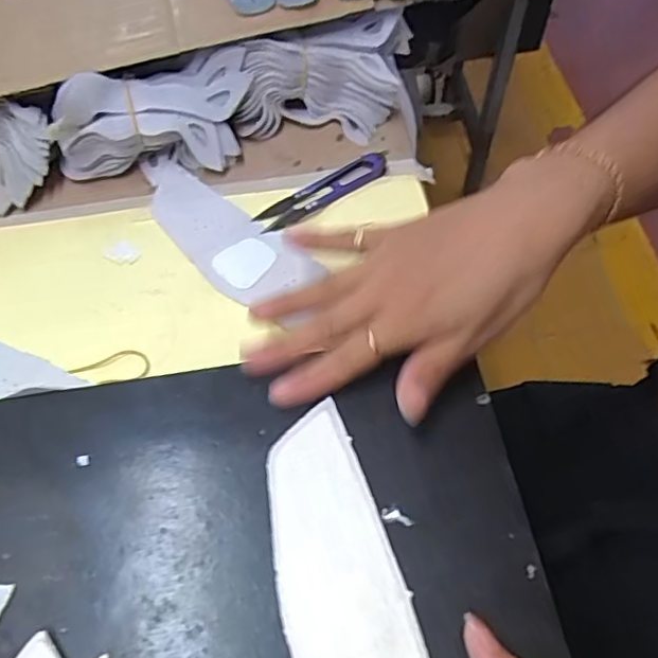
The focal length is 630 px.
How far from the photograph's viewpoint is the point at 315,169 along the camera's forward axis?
0.459m

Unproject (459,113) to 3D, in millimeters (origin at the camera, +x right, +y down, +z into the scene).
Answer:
(283, -470, 1461)

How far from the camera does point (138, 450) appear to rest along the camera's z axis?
0.319 metres

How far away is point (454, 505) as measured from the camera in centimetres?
30.5

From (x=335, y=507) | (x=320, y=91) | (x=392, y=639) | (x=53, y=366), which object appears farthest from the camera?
(x=320, y=91)

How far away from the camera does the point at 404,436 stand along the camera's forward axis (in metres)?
0.327

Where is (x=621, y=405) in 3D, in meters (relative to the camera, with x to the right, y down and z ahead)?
(0.222, 0.061, 0.496)

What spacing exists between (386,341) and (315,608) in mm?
134

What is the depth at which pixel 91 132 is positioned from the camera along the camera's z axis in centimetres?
42.2

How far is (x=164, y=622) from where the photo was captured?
0.274 meters

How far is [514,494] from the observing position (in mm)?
307

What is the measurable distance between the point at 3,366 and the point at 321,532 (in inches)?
8.81

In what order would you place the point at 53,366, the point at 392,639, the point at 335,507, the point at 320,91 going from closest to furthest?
the point at 392,639, the point at 335,507, the point at 53,366, the point at 320,91

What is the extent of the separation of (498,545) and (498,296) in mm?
118

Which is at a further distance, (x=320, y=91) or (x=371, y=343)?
(x=320, y=91)

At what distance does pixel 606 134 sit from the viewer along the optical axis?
1.166 ft

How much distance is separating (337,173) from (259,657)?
0.315 metres

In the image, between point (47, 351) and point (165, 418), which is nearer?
point (165, 418)

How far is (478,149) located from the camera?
134.6 centimetres

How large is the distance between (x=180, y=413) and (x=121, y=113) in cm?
22.4

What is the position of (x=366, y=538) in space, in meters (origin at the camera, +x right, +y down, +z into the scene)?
(0.017, 0.101, 0.295)

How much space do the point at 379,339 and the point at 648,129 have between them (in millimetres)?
184

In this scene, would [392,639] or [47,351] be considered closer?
[392,639]
